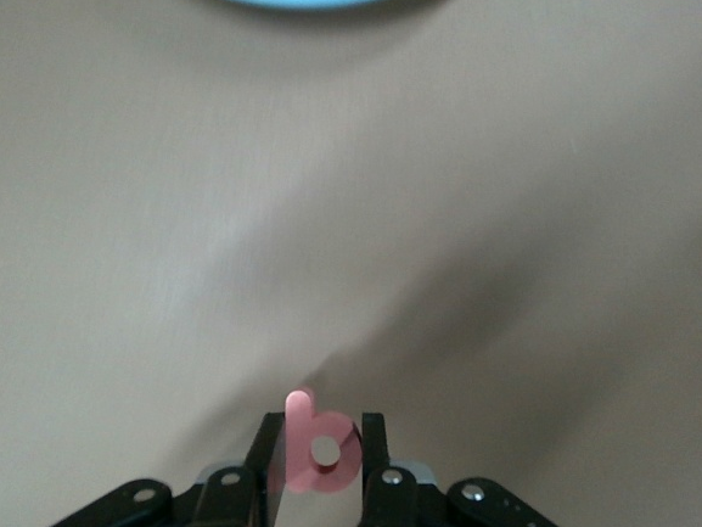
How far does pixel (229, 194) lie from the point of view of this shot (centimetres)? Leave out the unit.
19.3
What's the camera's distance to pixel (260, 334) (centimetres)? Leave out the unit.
19.7
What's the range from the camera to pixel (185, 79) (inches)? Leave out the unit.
7.5
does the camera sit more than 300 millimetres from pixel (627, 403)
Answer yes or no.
No.
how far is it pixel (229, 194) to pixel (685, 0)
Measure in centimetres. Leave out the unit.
21.0
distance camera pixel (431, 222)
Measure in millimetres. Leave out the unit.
198
